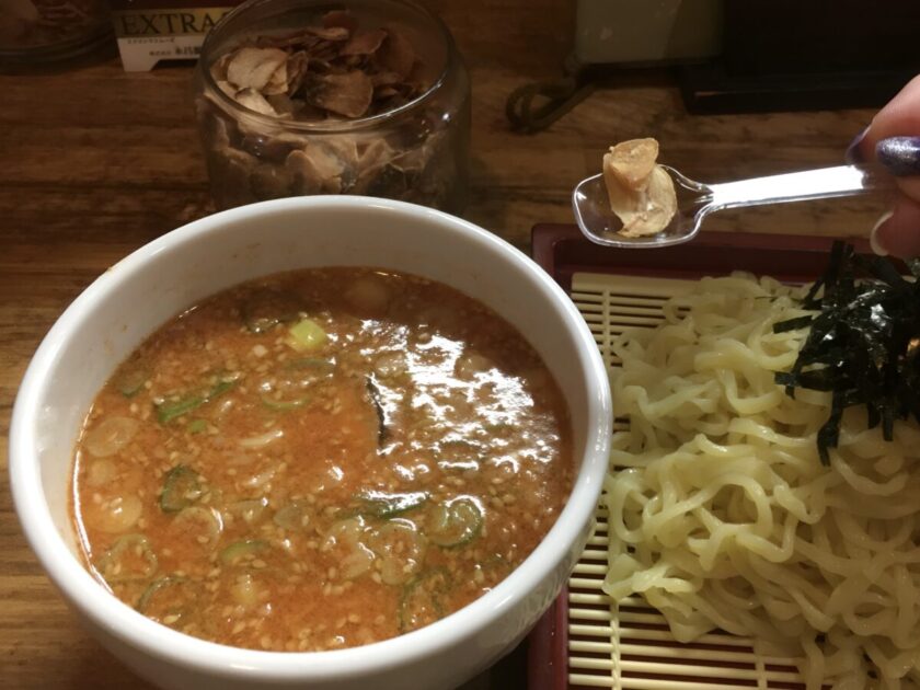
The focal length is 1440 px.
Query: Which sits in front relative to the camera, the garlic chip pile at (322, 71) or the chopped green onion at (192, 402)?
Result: The chopped green onion is the nearer one.
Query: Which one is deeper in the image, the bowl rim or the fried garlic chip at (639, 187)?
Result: The fried garlic chip is more distant.
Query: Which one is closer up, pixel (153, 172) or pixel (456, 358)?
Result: That would be pixel (456, 358).
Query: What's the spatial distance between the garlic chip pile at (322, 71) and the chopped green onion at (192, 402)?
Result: 142 millimetres or so.
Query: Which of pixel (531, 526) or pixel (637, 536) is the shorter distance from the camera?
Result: Pixel (531, 526) is in front.
